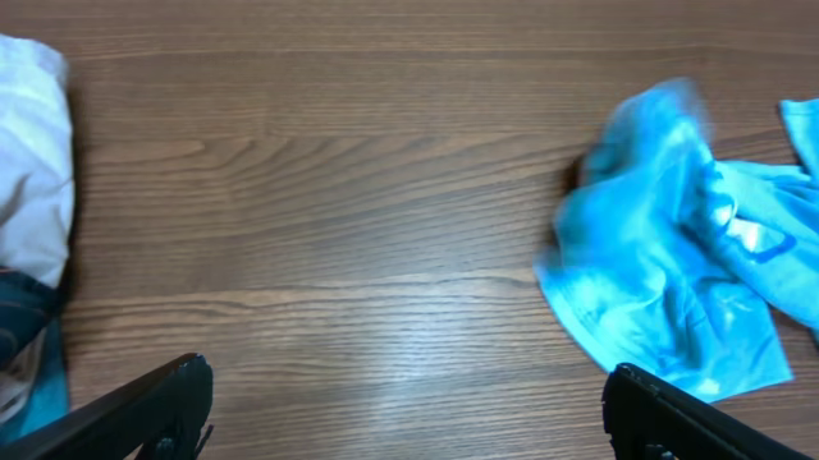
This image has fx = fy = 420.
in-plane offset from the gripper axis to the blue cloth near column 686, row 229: Right by 21.5 cm, down by 6.8 cm.
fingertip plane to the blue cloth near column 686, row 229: 22.0 cm.
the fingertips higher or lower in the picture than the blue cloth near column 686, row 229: Lower.
